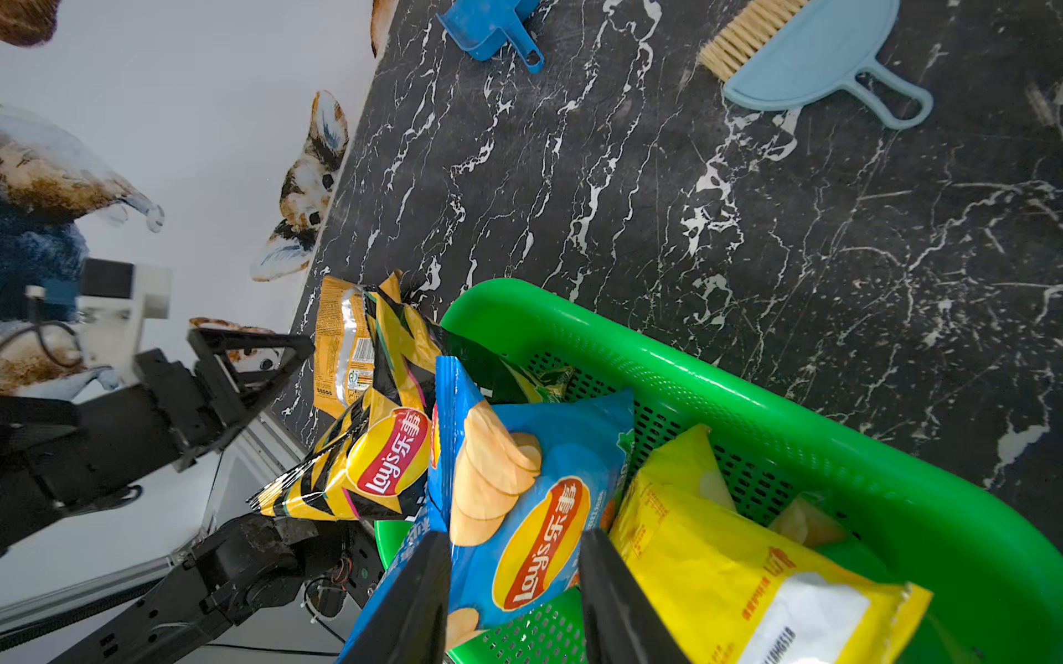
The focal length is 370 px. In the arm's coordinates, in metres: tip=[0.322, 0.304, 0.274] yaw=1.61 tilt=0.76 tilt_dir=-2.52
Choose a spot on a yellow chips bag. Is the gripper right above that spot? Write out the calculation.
Yellow chips bag: pixel (751, 600)
Going straight down, the gripper lands at: (655, 442)
Offset right in the picture ≈ 0.054 m
Offset up in the picture ≈ -0.033 m
Picture right, in the arm's axes = (cos(yaw), sin(yaw)) = (cos(1.61), sin(1.61)) = (-0.039, 0.999)
Picture up, in the arm's axes = (-sin(yaw), cos(yaw)) = (-0.999, -0.039)
Move = offset right · picture right + offset up · picture up = 0.054 · (-0.039, 0.999) + (-0.033) · (-0.999, -0.039) = (0.031, 0.055) m
Goal = tip + move = (0.322, 0.304) + (0.031, 0.055) = (0.353, 0.359) m
Length of the move = √(0.031² + 0.055²) = 0.063 m
Lined up (within 0.02 m)? 0.063 ≥ 0.02, so no
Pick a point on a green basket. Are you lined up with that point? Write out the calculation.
Green basket: pixel (947, 535)
Going straight down, the gripper lands at: (655, 442)
Offset right in the picture ≈ 0.144 m
Offset up in the picture ≈ -0.026 m
Picture right, in the arm's axes = (cos(yaw), sin(yaw)) = (cos(1.61), sin(1.61)) = (-0.039, 0.999)
Picture up, in the arm's axes = (-sin(yaw), cos(yaw)) = (-0.999, -0.039)
Move = offset right · picture right + offset up · picture up = 0.144 · (-0.039, 0.999) + (-0.026) · (-0.999, -0.039) = (0.020, 0.145) m
Goal = tip + move = (0.322, 0.304) + (0.020, 0.145) = (0.342, 0.449) m
Length of the move = √(0.020² + 0.145²) = 0.146 m
Lined up (within 0.02 m)? 0.146 ≥ 0.02, so no
